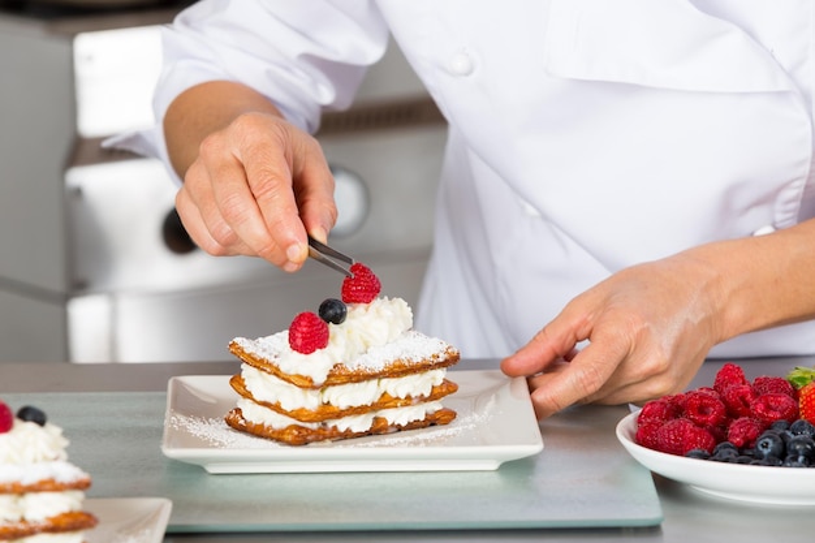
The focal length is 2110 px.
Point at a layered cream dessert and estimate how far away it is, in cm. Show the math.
Location: (344, 378)
Endpoints: (237, 391), (458, 357)
Size in the image = sqrt((458 - 237)^2 + (391 - 357)^2) = 224 px
Actual size: about 12.9 cm
Depth = focal length * actual size / size in the image = 2110 * 12.9 / 224 = 121.5 cm
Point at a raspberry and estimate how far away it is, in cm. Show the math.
Location: (682, 438)
Endpoints: (656, 435), (715, 440)
Size in the image = sqrt((715 - 656)^2 + (440 - 435)^2) = 59 px
Actual size: about 3.1 cm
Depth = focal length * actual size / size in the image = 2110 * 3.1 / 59 = 110.9 cm
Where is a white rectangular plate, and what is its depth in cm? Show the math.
Location: (406, 451)
Endpoints: (164, 435), (539, 430)
Size in the image = sqrt((539 - 164)^2 + (435 - 430)^2) = 375 px
Actual size: about 20.7 cm
Depth = focal length * actual size / size in the image = 2110 * 20.7 / 375 = 116.5 cm
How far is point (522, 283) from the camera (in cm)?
154.0
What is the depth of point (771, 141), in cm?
136.4
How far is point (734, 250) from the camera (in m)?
1.320
